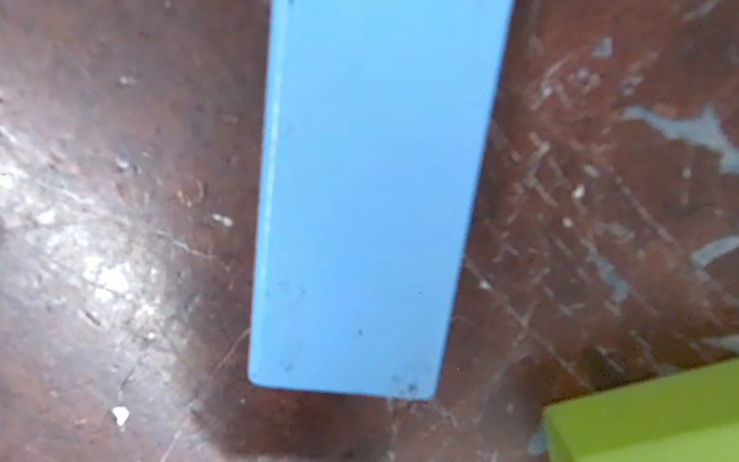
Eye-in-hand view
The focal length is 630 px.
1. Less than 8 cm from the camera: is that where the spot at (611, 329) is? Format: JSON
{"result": false}
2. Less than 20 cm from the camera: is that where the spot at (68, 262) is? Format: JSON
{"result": true}
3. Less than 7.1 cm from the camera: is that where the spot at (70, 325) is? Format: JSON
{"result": false}
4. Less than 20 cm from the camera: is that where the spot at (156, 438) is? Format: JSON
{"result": true}
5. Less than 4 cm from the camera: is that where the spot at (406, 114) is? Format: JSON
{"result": false}
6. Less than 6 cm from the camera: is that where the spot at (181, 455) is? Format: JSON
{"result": false}
